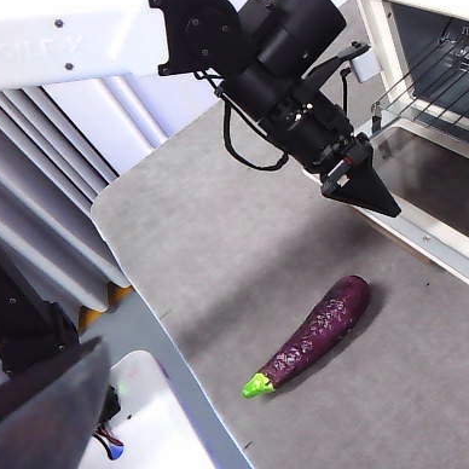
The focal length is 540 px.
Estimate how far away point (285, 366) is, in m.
0.55
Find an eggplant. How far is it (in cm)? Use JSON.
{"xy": [336, 313], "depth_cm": 55.6}
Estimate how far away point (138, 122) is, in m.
1.56
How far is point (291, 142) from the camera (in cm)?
47.9
